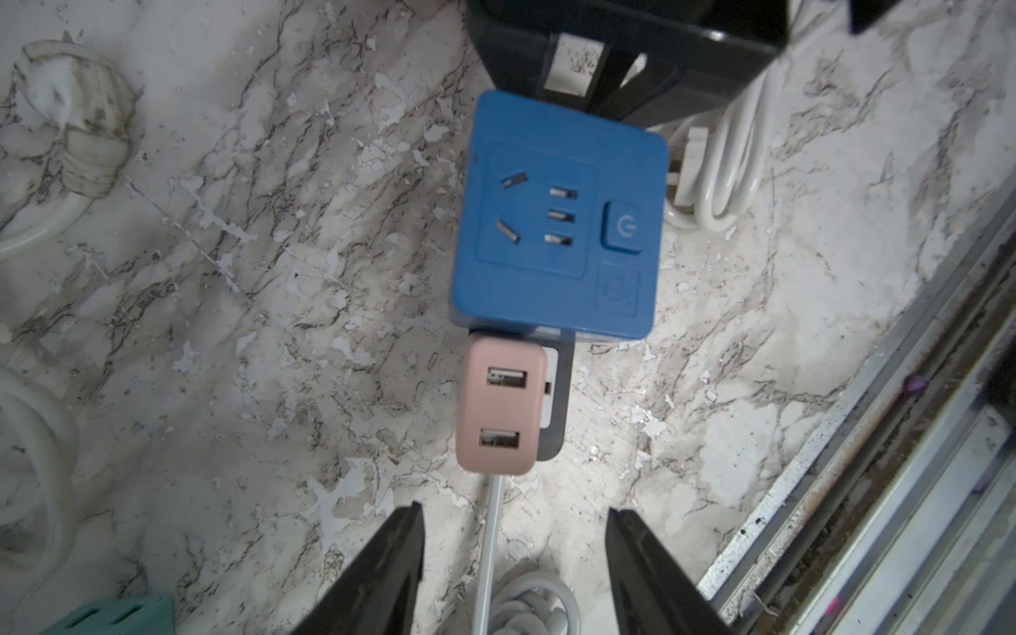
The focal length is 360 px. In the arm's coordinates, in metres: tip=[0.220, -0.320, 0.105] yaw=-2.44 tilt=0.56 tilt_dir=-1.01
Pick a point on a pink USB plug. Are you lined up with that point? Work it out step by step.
Pink USB plug: at (500, 407)
Going straight down, the gripper lands at: (497, 440)
Offset right in the picture ≈ -0.002 m
Offset up in the picture ≈ 0.027 m
Picture right, in the arm's axes = (cos(yaw), sin(yaw)) = (cos(-2.44), sin(-2.44)) = (-0.764, -0.645)
Picture up, in the arm's axes = (-sin(yaw), cos(yaw)) = (0.645, -0.764)
Move = offset right × picture right + offset up × picture up = -0.002 × (-0.764, -0.645) + 0.027 × (0.645, -0.764) = (0.019, -0.019) m
Target = tip + move = (0.220, -0.320) + (0.019, -0.019) = (0.239, -0.339) m
Length of the move = √(0.019² + (-0.019)²) = 0.027 m
Lined up (within 0.02 m)? 0.027 ≥ 0.02, so no
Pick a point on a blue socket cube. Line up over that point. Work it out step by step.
Blue socket cube: at (554, 220)
Going straight down, the gripper lands at: (497, 440)
Offset right in the picture ≈ 0.011 m
Offset up in the picture ≈ 0.075 m
Picture right, in the arm's axes = (cos(yaw), sin(yaw)) = (cos(-2.44), sin(-2.44)) = (-0.764, -0.645)
Picture up, in the arm's axes = (-sin(yaw), cos(yaw)) = (0.645, -0.764)
Move = offset right × picture right + offset up × picture up = 0.011 × (-0.764, -0.645) + 0.075 × (0.645, -0.764) = (0.040, -0.064) m
Target = tip + move = (0.220, -0.320) + (0.040, -0.064) = (0.260, -0.384) m
Length of the move = √(0.040² + (-0.064)²) = 0.075 m
Lined up already (within 0.02 m)? 0.075 ≥ 0.02, so no
